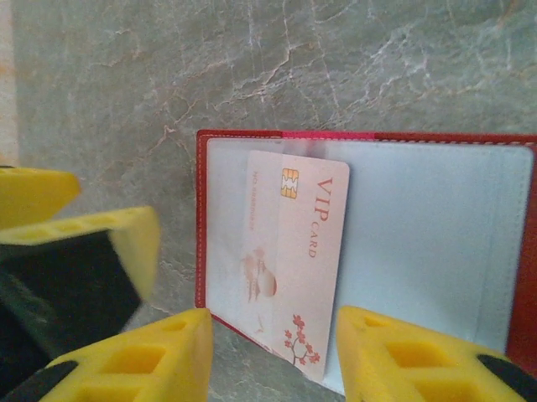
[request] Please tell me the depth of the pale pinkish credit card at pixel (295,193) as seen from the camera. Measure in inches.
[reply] About 5.4 in.
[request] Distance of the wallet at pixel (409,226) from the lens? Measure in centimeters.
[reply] About 10.9 cm.
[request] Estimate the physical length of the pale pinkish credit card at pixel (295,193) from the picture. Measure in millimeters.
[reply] About 90 mm.
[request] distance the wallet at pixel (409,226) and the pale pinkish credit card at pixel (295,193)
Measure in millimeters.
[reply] About 47 mm.
